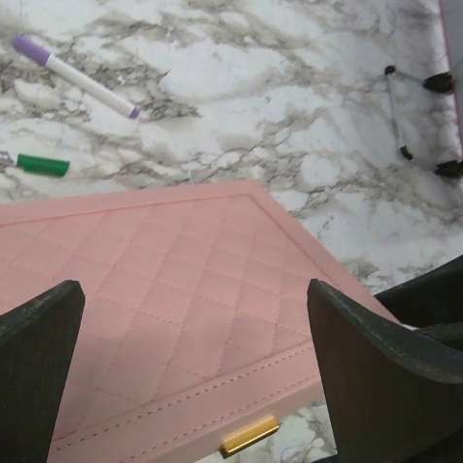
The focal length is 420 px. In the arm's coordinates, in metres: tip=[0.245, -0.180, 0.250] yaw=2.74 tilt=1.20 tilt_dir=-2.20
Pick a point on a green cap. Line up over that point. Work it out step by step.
Green cap: pixel (35, 164)
Going straight down, the gripper lands at: (60, 323)
Offset right in the picture ≈ -0.035 m
Offset up in the picture ≈ 0.129 m
Picture right, in the arm's axes = (cos(yaw), sin(yaw)) = (cos(2.74), sin(2.74)) = (-0.920, 0.391)
Picture up, in the arm's axes = (-sin(yaw), cos(yaw)) = (-0.391, -0.920)
Move = offset right × picture right + offset up × picture up = -0.035 × (-0.920, 0.391) + 0.129 × (-0.391, -0.920) = (-0.018, -0.132) m
Goal = tip + move = (0.245, -0.180) + (-0.018, -0.132) = (0.227, -0.312) m
Distance to move = √((-0.018)² + (-0.132)²) = 0.133 m
Lined up already (within 0.02 m)? 0.133 ≥ 0.02, so no
